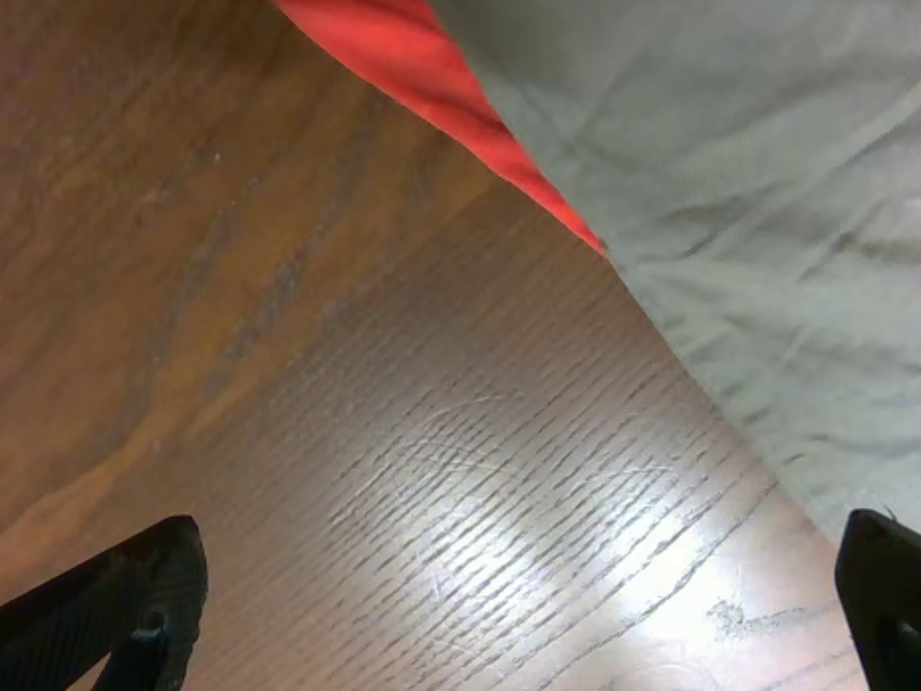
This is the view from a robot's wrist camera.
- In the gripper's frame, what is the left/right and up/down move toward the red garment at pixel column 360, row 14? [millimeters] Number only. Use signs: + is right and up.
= -45, 77
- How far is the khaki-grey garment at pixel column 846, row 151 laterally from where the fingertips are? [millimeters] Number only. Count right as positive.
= 99
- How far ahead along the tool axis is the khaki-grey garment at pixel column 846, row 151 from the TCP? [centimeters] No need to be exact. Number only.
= 13
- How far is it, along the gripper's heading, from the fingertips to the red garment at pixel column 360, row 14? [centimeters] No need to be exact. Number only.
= 13
